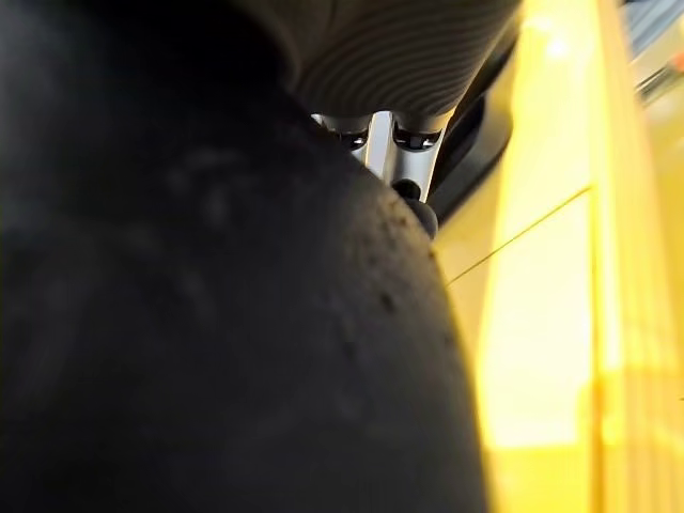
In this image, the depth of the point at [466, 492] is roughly 6.0 centimeters.
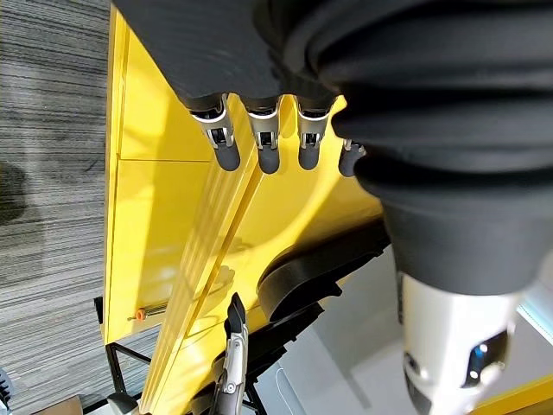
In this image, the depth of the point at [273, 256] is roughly 33.2 centimeters.
